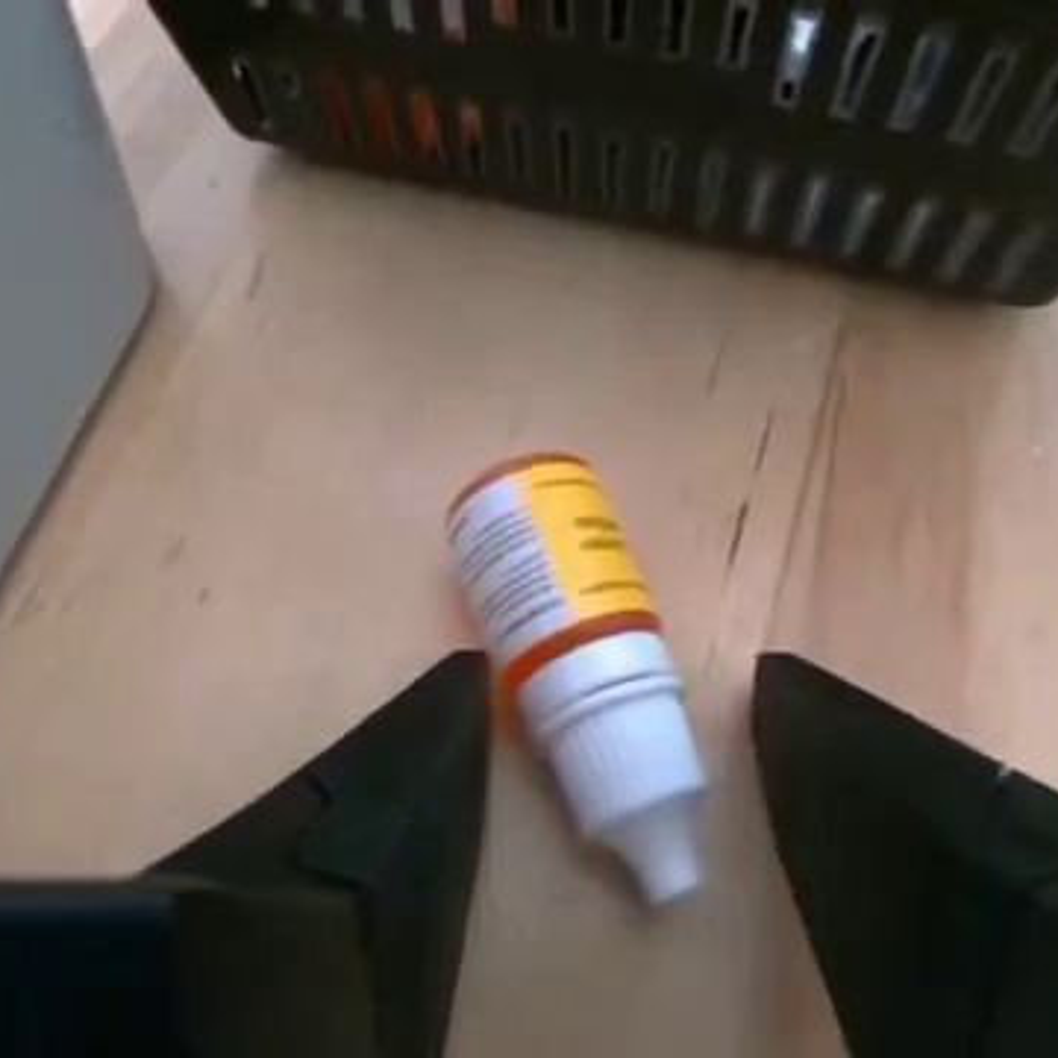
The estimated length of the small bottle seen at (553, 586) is 5.0 cm.
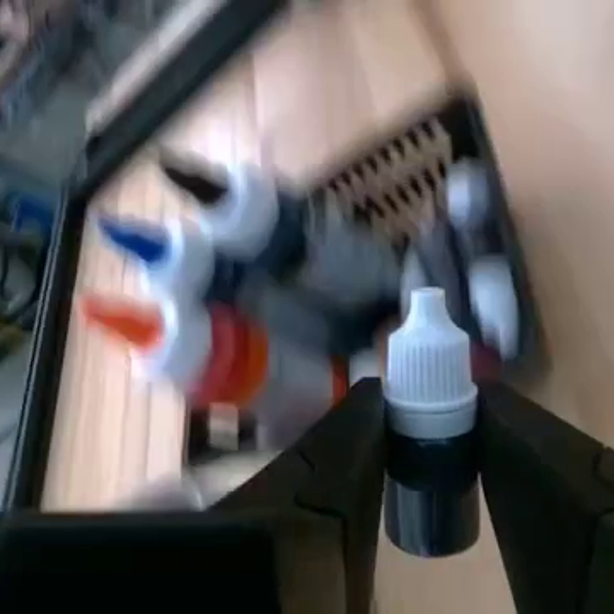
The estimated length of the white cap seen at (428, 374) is 2.6 cm.
